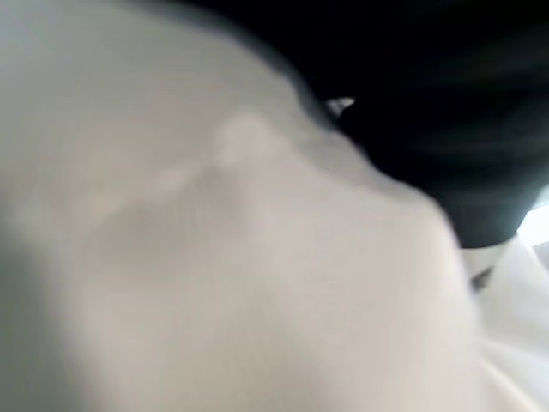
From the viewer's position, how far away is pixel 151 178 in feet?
0.220

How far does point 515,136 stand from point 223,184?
7.0 centimetres

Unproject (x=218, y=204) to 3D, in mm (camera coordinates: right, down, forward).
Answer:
(-15, -4, 66)

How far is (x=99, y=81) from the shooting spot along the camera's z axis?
0.073 metres

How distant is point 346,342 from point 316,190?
3.7 centimetres

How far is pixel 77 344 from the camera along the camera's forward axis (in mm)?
52

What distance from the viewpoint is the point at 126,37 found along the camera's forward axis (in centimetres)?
7.8

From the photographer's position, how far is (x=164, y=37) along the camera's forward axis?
80mm

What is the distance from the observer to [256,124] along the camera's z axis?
76 mm

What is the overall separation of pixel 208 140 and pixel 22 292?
0.172 feet

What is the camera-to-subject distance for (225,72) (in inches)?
3.18

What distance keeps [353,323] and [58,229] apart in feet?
0.225

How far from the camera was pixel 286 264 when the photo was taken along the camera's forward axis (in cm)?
6.2

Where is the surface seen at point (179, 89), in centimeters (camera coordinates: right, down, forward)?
(-2.8, -3.8, 7.6)

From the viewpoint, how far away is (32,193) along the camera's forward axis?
0.062 metres

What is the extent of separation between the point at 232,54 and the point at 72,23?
45mm

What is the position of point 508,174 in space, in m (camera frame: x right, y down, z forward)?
(0.057, -0.012, 0.067)

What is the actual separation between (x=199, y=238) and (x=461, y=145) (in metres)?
0.069
